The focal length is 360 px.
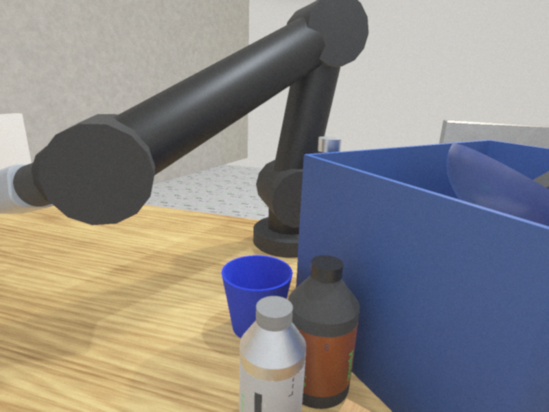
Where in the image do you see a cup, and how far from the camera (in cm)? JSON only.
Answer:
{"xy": [252, 278], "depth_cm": 47.5}

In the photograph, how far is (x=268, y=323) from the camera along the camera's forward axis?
11.02 inches

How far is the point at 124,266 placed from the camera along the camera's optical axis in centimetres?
59.4

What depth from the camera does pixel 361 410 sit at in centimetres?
29.2

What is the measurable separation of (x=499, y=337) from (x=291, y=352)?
14.8 centimetres

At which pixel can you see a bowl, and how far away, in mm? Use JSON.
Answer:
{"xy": [495, 185], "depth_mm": 350}

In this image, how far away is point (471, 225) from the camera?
25.0 cm

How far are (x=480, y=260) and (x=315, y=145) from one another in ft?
1.315

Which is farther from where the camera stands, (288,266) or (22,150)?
(22,150)

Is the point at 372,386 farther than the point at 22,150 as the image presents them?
No

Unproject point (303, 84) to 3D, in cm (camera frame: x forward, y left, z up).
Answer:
(58.3, -4.8, 20.0)

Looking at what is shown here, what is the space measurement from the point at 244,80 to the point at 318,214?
0.661ft

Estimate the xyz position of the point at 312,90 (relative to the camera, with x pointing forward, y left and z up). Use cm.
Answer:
(58.2, -6.2, 18.9)

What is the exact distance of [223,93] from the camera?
0.442 m

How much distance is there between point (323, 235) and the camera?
40.0 centimetres

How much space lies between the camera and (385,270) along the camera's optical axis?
1.069ft

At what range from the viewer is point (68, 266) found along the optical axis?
58.7 cm

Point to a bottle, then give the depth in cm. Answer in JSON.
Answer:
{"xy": [326, 332], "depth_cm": 31.5}

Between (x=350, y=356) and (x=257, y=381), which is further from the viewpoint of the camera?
(x=350, y=356)

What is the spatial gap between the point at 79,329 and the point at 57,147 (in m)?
0.237
